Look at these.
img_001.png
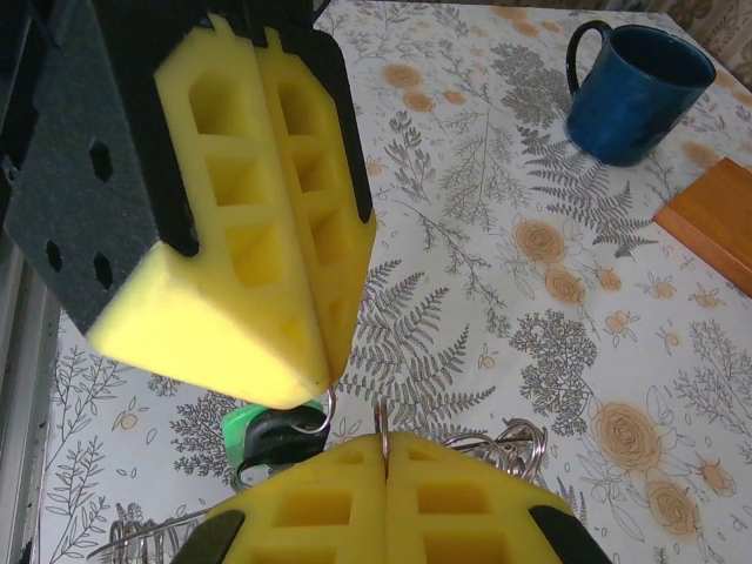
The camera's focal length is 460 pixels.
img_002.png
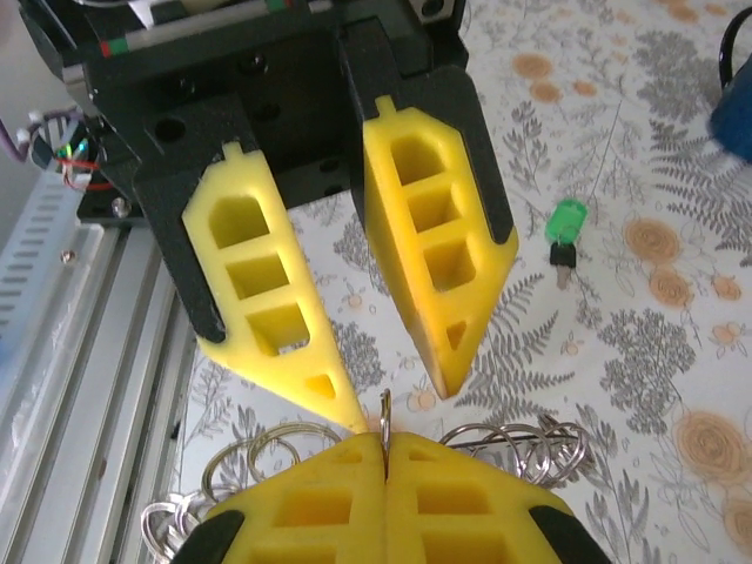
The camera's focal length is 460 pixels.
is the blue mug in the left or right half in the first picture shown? Right.
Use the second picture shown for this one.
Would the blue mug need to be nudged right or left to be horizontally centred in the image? Left.
